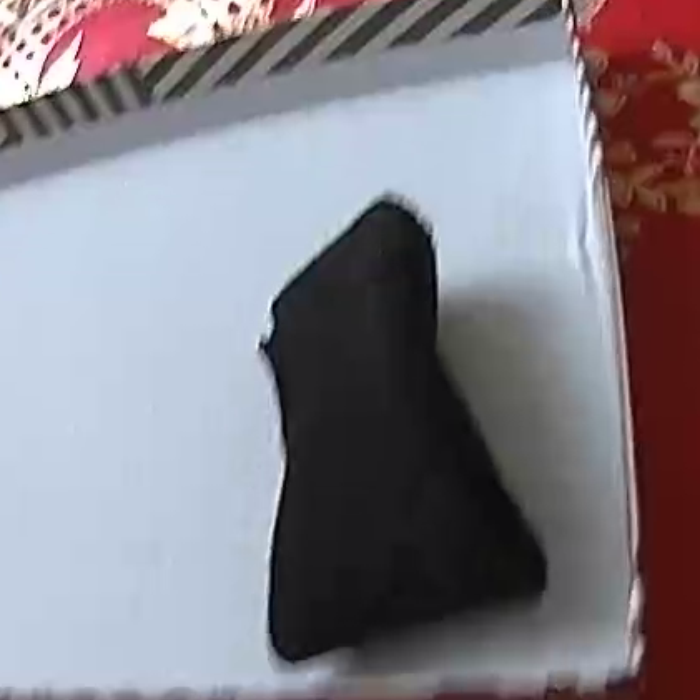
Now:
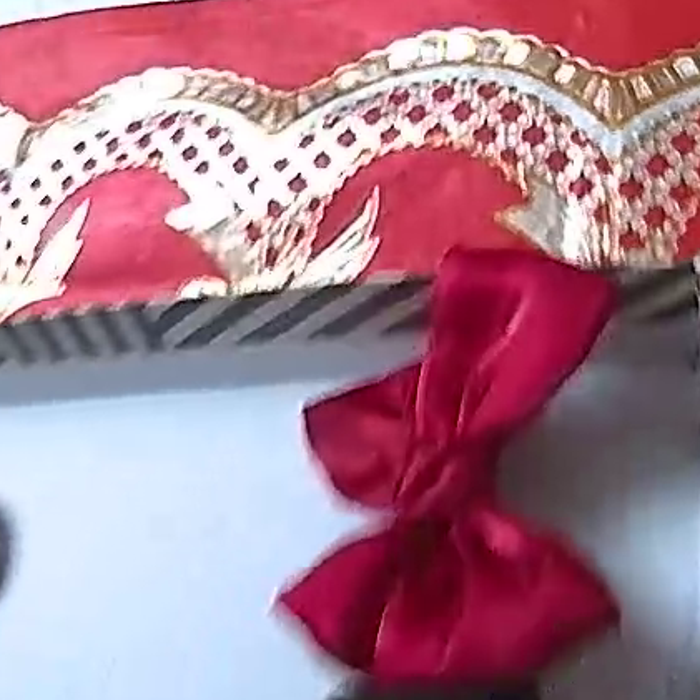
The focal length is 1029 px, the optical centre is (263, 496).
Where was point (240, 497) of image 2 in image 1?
[222, 195]
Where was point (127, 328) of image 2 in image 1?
[122, 90]
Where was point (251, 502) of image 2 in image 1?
[231, 196]
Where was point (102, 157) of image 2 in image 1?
out of view
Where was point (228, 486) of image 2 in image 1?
[212, 191]
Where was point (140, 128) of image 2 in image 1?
out of view
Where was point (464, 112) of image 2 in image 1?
out of view
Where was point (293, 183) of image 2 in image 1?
out of view
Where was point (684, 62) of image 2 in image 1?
out of view
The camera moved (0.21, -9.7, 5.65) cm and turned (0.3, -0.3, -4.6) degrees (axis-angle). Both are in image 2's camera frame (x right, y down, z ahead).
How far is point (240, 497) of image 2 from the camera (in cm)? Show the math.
Match in image 1: (222, 195)
Lens distortion: too large to triangulate
Estimated depth: about 26.9 cm
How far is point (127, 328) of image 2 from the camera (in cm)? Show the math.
Match in image 1: (122, 90)
Lens distortion: too large to triangulate
Estimated depth: about 28.2 cm
